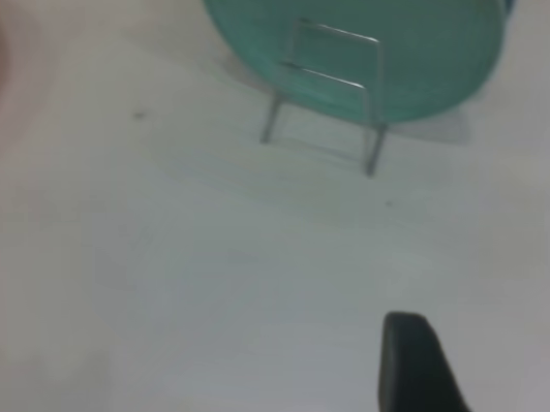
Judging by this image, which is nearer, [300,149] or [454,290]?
[454,290]

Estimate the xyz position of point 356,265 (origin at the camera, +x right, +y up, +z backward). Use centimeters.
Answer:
(5.7, -4.2, -44.4)

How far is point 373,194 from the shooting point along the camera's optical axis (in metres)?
0.466

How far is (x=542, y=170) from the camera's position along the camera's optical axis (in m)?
0.470

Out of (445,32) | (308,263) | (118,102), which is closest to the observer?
(445,32)

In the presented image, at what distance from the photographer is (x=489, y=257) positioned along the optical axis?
444 mm

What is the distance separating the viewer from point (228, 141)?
487mm

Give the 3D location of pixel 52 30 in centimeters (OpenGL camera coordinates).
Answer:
(-19.0, 15.0, -53.4)

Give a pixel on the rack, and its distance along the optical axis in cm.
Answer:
(372, 151), 48.0 cm

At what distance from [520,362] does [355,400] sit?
10.9 centimetres

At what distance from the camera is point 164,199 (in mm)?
469

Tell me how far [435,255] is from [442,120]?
111 millimetres

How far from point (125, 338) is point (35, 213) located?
12.1cm

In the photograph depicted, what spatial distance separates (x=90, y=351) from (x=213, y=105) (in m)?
0.209

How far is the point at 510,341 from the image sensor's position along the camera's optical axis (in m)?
0.421

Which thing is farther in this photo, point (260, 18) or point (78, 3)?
point (78, 3)

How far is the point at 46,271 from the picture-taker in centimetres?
45.0

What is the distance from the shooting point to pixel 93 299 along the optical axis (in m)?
0.441
